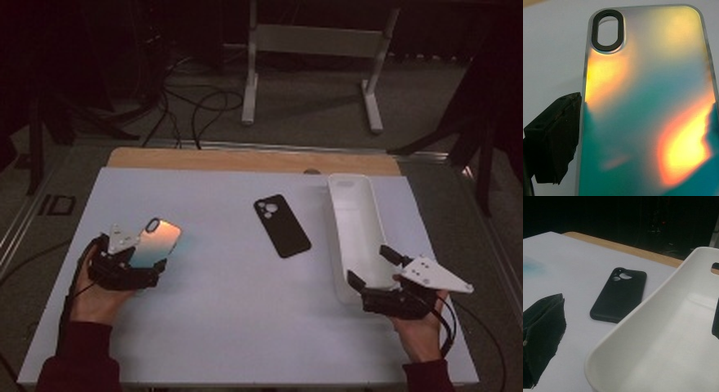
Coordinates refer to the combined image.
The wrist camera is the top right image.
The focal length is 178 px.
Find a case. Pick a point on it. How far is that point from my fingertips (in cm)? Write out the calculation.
Where the fingertips would meet: pixel (649, 108), depth ≈ 11.2 cm
Case: pixel (652, 107), depth ≈ 8.1 cm
Forward = object depth − fingertip depth = 8.1 − 11.2 = -3.1 cm
Right of the fingertips ≈ -0.2 cm
Down from the fingertips ≈ -0.2 cm
Straight-line distance = √(forward² + right² + down²) = √((-3.1)² + (-0.2)² + (-0.2)²) = 3.1 cm
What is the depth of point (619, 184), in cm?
7.2
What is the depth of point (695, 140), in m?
0.08
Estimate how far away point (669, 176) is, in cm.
7.3
